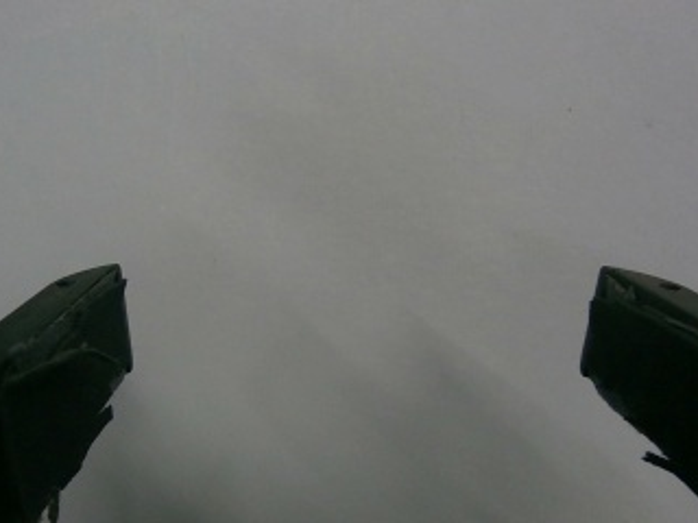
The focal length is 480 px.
Which one is more distant from the lens: the surface at x=345, y=160 or the surface at x=195, y=380?
The surface at x=345, y=160
Which one is more distant from the lens: the surface at x=33, y=59 or the surface at x=417, y=406?
The surface at x=33, y=59
I want to know how far the surface at x=129, y=456 is from the camera.
About 12.1cm
Is it more than 30cm from the camera to the surface at x=289, y=236? Answer yes or no.
No
